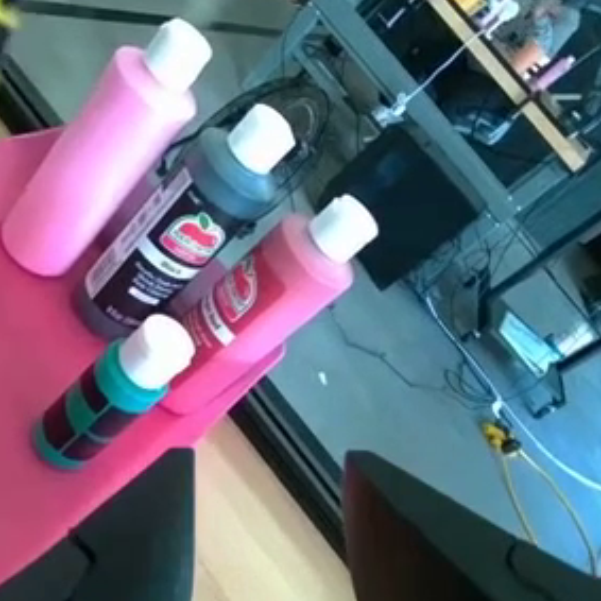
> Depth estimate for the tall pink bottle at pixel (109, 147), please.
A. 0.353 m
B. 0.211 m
A. 0.353 m
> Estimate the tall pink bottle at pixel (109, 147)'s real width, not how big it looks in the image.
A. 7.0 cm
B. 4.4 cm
B. 4.4 cm
